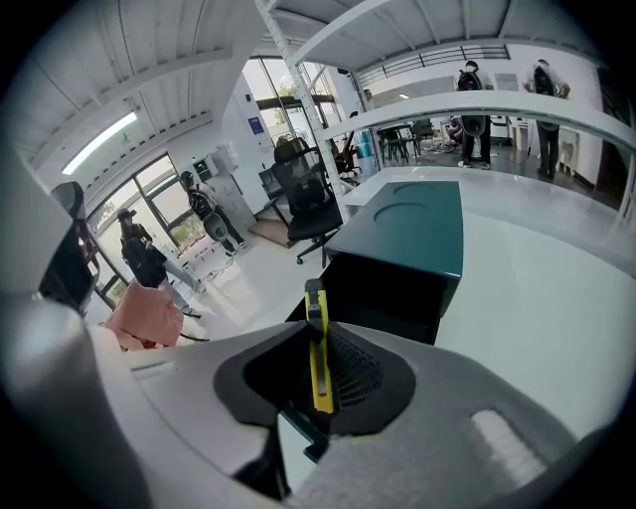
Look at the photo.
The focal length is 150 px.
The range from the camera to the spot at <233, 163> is nine feet.
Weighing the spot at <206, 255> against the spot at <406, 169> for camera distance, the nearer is the spot at <406, 169>.
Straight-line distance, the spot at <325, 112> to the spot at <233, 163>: twelve feet.
